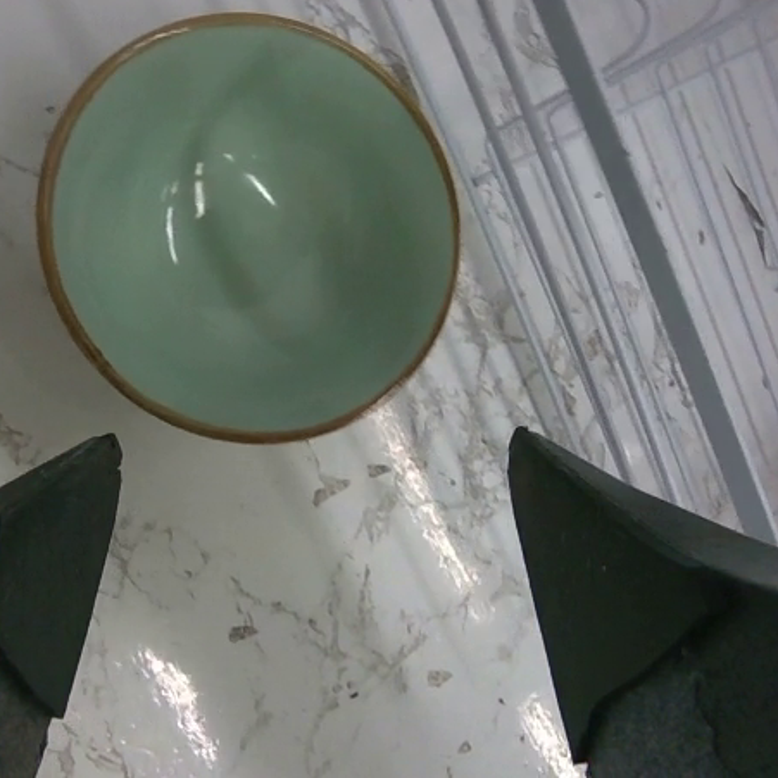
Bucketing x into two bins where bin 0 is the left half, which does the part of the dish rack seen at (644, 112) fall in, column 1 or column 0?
column 1
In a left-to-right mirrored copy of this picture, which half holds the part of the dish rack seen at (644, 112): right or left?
left
